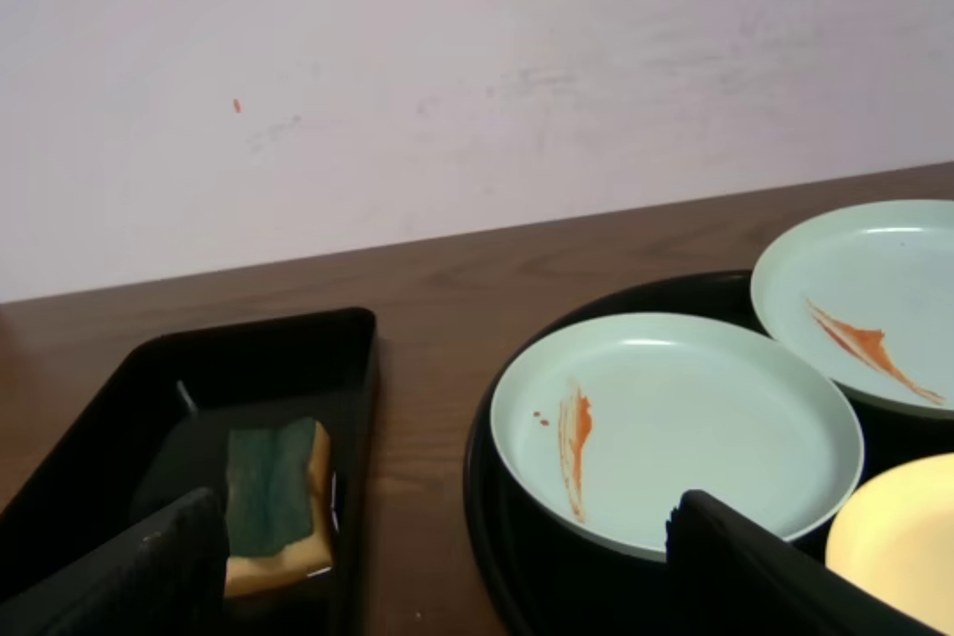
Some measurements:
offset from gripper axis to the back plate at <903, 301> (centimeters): 28.7 right / 7.5 down
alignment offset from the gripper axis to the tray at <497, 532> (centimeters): 2.5 right / 14.6 down
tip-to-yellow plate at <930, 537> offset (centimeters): 20.5 right / 11.7 down / 10.5 forward
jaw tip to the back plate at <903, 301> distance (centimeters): 39.3
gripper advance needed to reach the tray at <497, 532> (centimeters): 13.6
